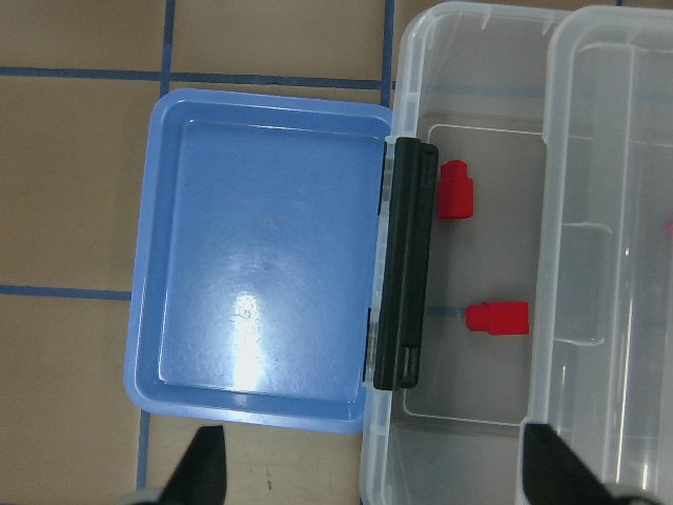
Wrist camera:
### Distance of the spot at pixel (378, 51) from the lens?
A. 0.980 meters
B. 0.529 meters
B

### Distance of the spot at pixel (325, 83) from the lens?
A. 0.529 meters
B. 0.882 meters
A

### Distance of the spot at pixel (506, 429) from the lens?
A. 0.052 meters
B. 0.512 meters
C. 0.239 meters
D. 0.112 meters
B

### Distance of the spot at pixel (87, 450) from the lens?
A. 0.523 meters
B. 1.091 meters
A

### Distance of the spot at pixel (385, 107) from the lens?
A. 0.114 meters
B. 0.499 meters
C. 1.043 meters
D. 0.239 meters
B

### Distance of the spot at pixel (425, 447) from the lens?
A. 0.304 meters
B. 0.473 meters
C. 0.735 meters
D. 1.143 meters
B

